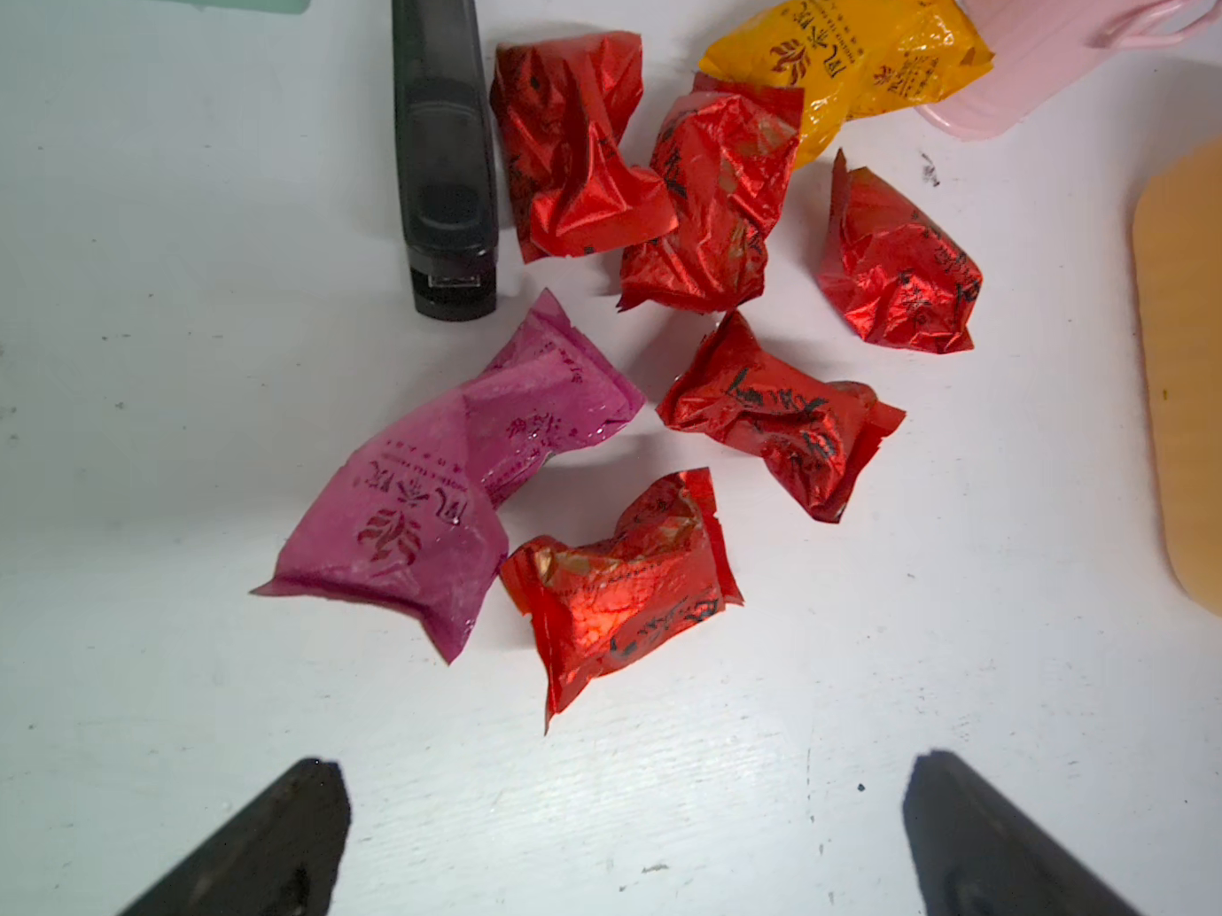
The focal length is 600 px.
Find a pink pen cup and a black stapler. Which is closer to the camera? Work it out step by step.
Pink pen cup: pixel (1080, 3), depth ≈ 21.8 cm
Black stapler: pixel (444, 143), depth ≈ 18.0 cm
Depths: 18.0 < 21.8
Closer to the camera: black stapler
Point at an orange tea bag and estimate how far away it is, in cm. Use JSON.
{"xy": [848, 42], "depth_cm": 22.0}
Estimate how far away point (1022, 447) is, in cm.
28.5
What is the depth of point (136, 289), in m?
0.191
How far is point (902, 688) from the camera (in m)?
0.256
